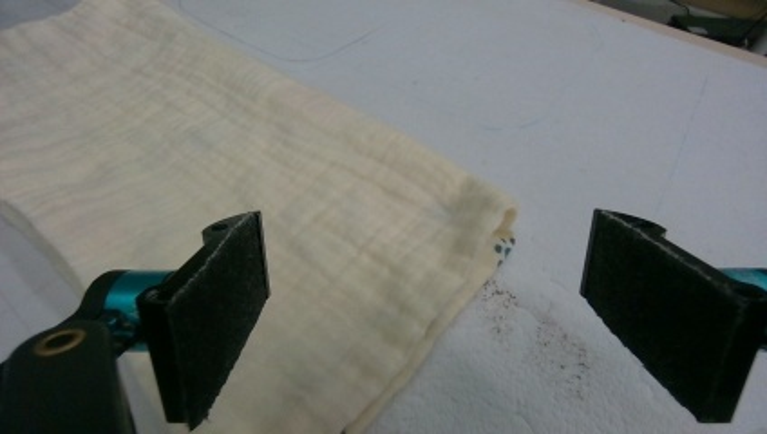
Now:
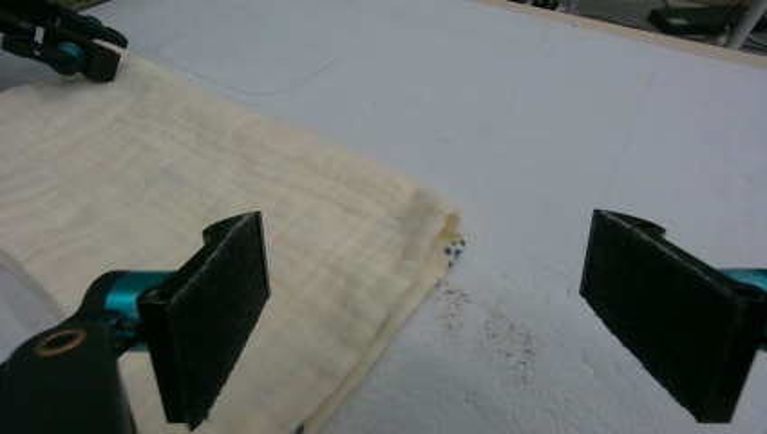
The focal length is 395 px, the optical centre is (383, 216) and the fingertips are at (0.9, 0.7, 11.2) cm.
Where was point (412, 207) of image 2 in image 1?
[463, 198]
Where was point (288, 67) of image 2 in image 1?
[324, 34]
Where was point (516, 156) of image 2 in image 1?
[566, 153]
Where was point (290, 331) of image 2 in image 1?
[329, 322]
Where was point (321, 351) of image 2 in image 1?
[364, 347]
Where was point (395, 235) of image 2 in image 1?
[444, 227]
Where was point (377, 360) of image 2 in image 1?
[423, 362]
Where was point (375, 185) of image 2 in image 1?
[422, 170]
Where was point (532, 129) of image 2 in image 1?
[582, 125]
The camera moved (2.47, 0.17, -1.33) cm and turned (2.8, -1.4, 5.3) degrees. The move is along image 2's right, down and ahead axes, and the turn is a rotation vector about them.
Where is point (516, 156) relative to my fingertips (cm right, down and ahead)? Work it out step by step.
Match in image 1: (566, 153)
Lens distortion: small
Corrected for the turn = (566, 153) rotated by (-2.8, 1.4, -5.3) degrees = (571, 155)
Shift in x = 571 − 516 = 55 px
Pixels from centre = 571 − 383 = 188 px
Depth = (focal length × move right − pixels from centre × move ahead) / shift = (395 × 2.47 − 188 × (-1.33)) / 55 = (975.65 − (-250.04)) / 55 = 1225.69 / 55 = 22.3 cm
Right of the camera = (x − centre x) × depth / focal length = (516 − 383) × 22.3 / 395 = 7.5 cm
Down from the camera = (y − centre y) × depth / focal length = (156 − 216) × 22.3 / 395 = -3.4 cm
Offset = (right, down, depth) − fingertips = (7.5, -3.4, 22.3) − (0.9, 0.7, 11.2) = (6.6, -4.1, 11.1) cm
Between the fingers? no
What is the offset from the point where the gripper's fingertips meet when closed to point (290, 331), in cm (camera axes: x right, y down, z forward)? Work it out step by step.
Match in image 1: (329, 322)
Lens distortion: small
Corrected for the turn = (329, 322) rotated by (-2.8, 1.4, -5.3) degrees = (349, 347)
Shift in x = 349 − 290 = 59 px
Pixels from centre = 349 − 383 = -34 px
Depth = (focal length × move right − pixels from centre × move ahead) / shift = (395 × 2.47 − (-34) × (-1.33)) / 59 = (975.65 − 45.22) / 59 = 930.43 / 59 = 15.8 cm
Right of the camera = (x − centre x) × depth / focal length = (290 − 383) × 15.8 / 395 = -3.7 cm
Down from the camera = (y − centre y) × depth / focal length = (331 − 216) × 15.8 / 395 = 4.6 cm
Offset = (right, down, depth) − fingertips = (-3.7, 4.6, 15.8) − (0.9, 0.7, 11.2) = (-4.6, 3.9, 4.6) cm
Between the fingers? no
